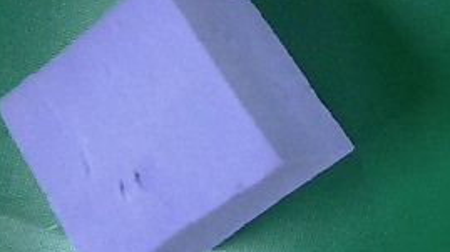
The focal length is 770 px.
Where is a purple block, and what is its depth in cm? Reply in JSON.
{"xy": [174, 120], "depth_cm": 18.0}
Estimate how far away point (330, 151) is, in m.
0.212
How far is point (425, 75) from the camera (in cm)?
22.7
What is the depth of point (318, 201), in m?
0.237
